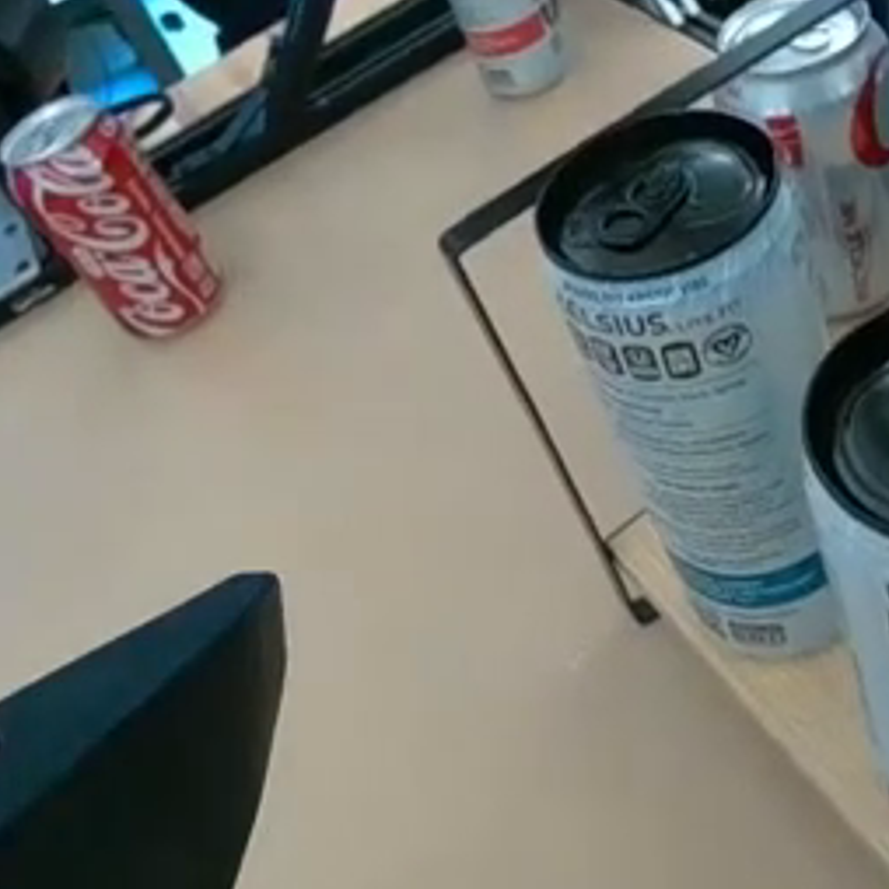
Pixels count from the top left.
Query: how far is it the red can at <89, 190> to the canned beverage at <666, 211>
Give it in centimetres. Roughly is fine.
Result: 43cm
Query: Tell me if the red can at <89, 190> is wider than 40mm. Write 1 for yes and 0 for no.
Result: 1
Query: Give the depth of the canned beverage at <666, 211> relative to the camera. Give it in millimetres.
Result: 240mm
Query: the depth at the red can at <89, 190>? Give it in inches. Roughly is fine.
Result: 23in
